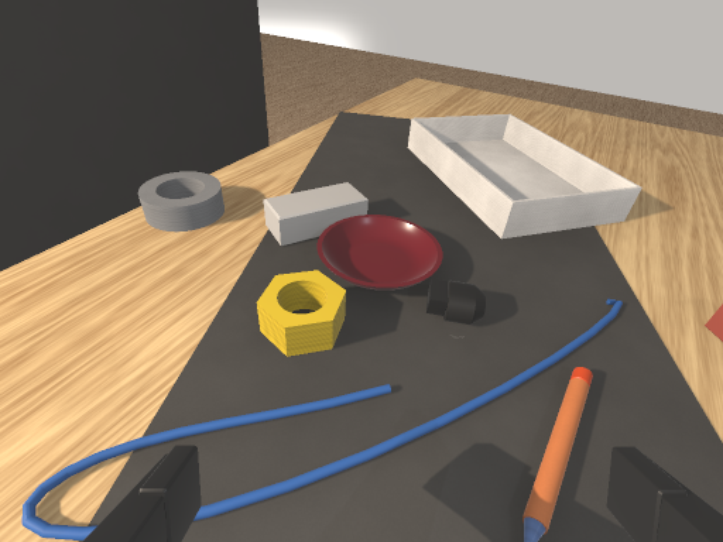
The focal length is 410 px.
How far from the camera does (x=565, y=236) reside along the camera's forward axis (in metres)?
0.300

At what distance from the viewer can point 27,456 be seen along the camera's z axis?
0.504ft

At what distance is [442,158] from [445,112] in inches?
8.06

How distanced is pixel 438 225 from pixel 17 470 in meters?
0.261

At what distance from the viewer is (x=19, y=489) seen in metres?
0.145

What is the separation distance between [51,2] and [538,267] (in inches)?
24.03

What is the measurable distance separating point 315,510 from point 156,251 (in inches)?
7.37

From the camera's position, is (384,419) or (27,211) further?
(27,211)

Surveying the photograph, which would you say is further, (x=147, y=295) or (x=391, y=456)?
(x=147, y=295)

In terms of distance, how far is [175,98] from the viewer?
2.174ft

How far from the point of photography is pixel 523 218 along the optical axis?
28.6cm

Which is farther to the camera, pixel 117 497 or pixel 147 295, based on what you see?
pixel 147 295

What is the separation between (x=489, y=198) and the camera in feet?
0.979

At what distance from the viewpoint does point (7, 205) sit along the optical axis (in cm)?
50.9

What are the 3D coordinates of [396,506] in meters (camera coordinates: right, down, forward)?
(0.012, 0.085, 0.147)

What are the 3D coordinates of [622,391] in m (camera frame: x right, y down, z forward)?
(0.123, 0.057, 0.193)

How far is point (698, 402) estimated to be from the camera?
19.0cm
